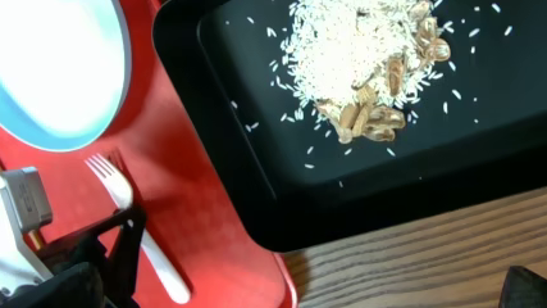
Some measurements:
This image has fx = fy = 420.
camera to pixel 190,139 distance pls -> roughly 34.1 centimeters
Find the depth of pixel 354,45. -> roughly 26.0 centimeters
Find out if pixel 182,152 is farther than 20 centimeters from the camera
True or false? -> true
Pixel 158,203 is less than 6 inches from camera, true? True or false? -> false
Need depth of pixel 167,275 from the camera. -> roughly 39.4 centimeters
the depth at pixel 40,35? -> roughly 35.7 centimeters
